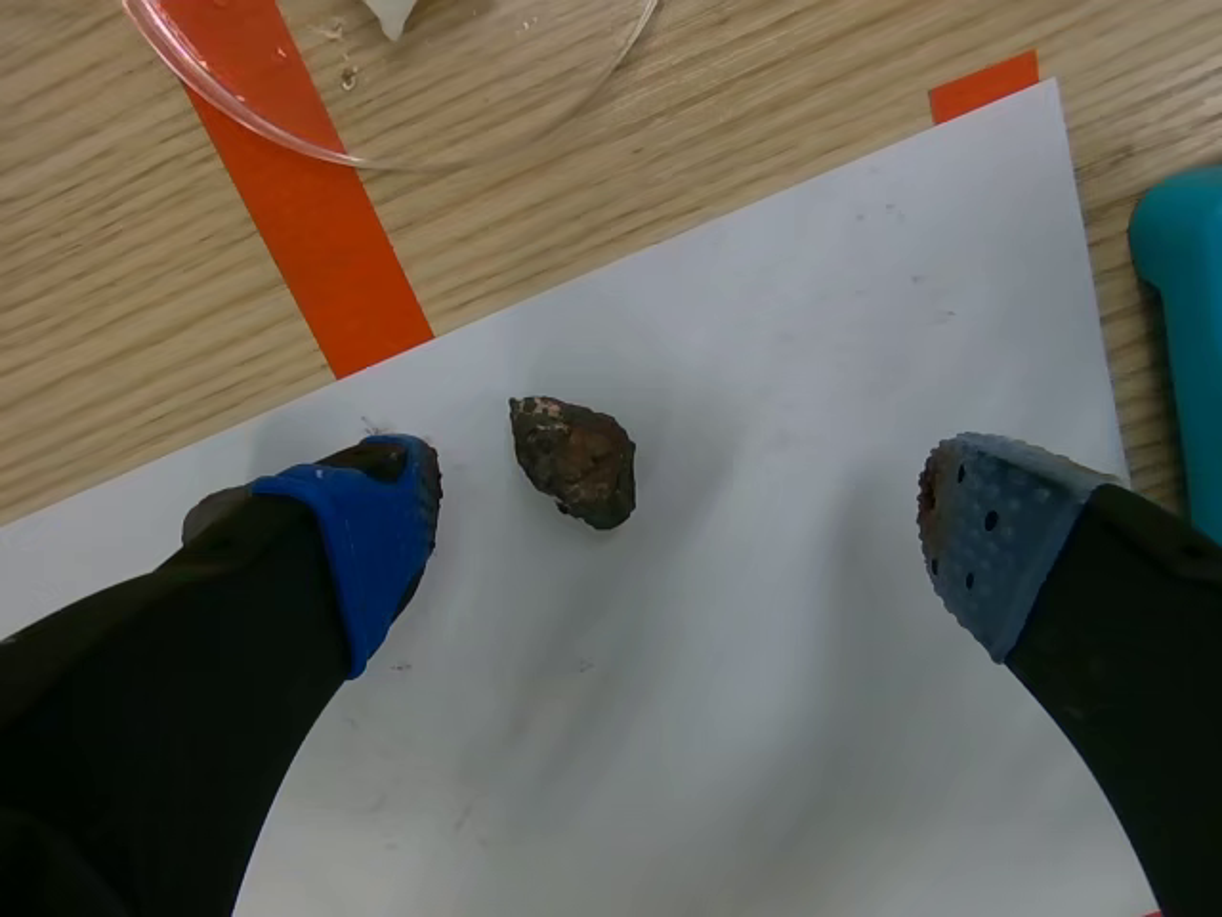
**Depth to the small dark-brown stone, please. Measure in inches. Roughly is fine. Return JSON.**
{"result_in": 5}

